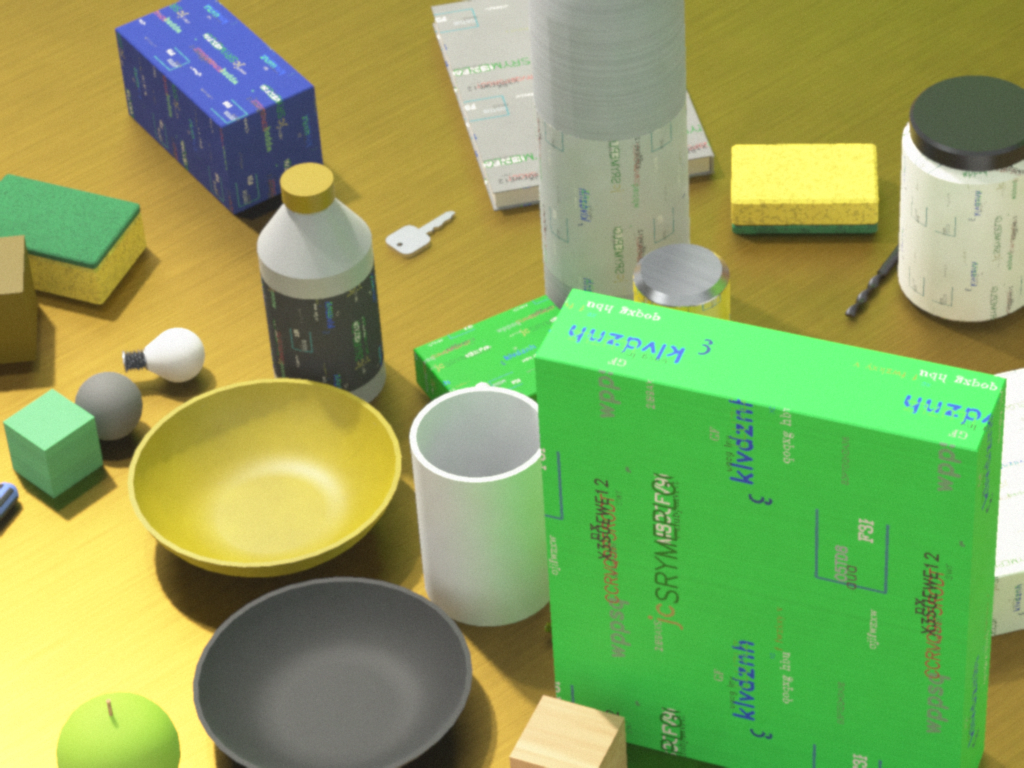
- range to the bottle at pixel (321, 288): 188 cm.
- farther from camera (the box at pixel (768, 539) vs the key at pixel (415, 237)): The key.
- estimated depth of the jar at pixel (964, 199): 191 cm.
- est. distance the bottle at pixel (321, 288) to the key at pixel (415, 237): 19 cm.
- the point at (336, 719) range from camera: 176 cm.
